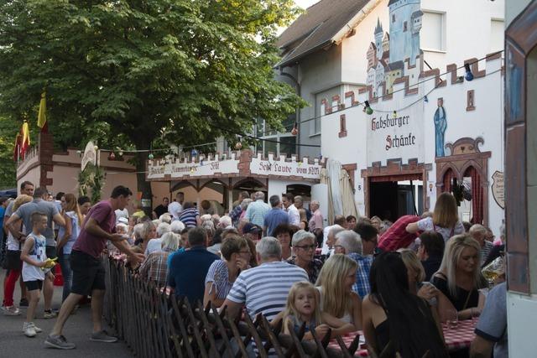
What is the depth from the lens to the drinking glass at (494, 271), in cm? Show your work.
Edges: (481, 272), (505, 260)
Actual span across the line of sight ≈ 21.1 cm
Apparent span = √((505 − 481)² + (272 − 260)²) = 27 px
Focal length ≈ 740 px
Distance = focal length × actual span / apparent span = 740 × 21.1 / 27 = 578.3 cm
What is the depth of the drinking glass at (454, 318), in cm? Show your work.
Edges: (454, 310), (452, 328)
Actual span across the line of sight ≈ 13.7 cm
Apparent span = √((454 − 452)² + (328 − 310)²) = 18 px
Distance = focal length × actual span / apparent span = 740 × 13.7 / 18 = 563.2 cm
